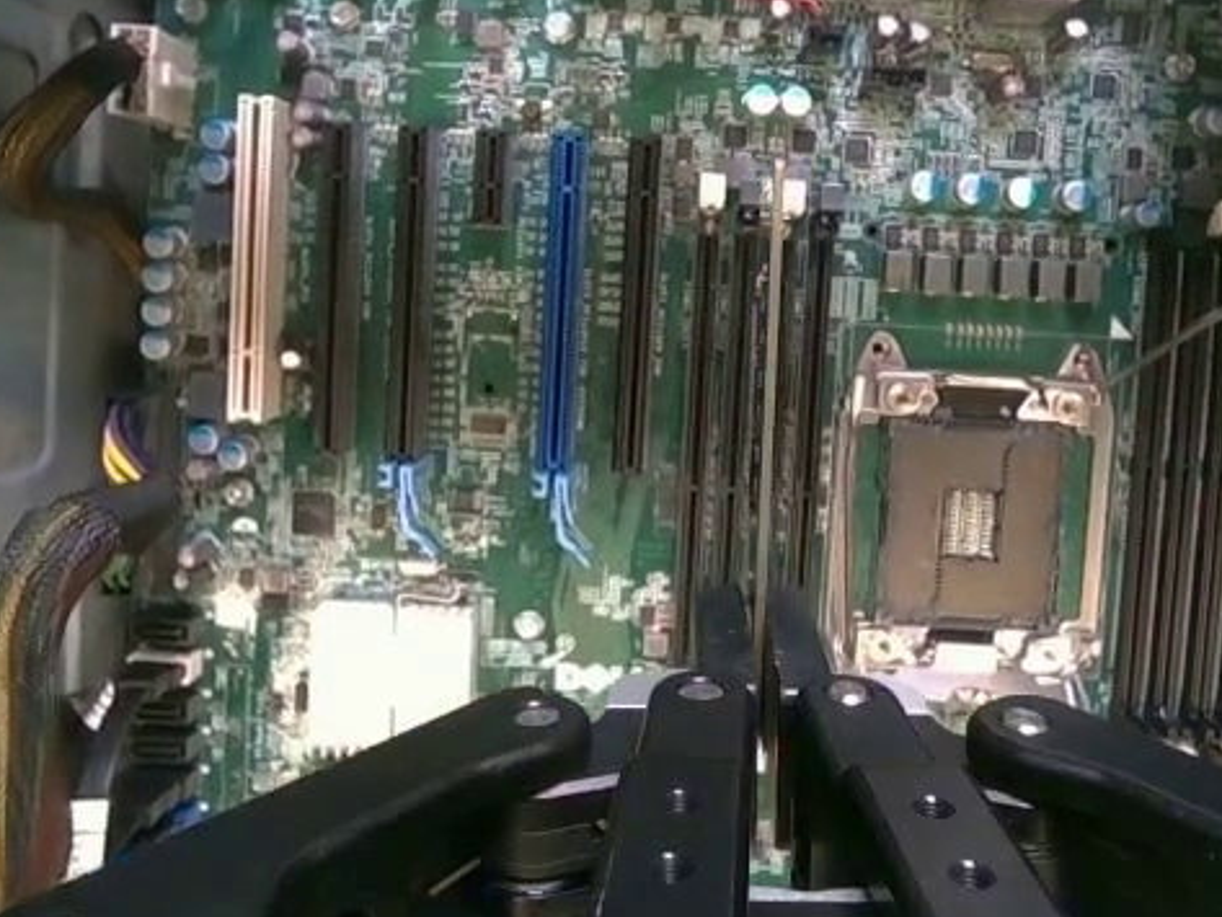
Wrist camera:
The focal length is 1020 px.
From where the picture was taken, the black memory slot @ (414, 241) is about 27 cm away.
